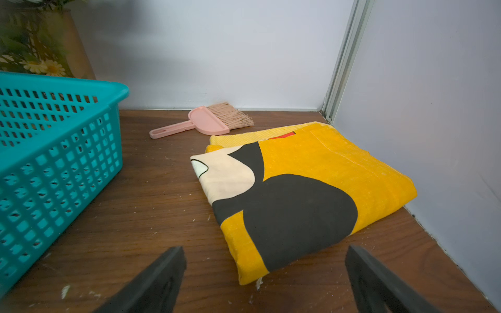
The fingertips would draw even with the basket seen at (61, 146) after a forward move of 3 in.
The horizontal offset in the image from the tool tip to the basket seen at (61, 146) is 7 in left.
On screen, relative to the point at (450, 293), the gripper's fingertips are higher.
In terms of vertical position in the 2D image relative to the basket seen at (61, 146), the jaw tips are further down.
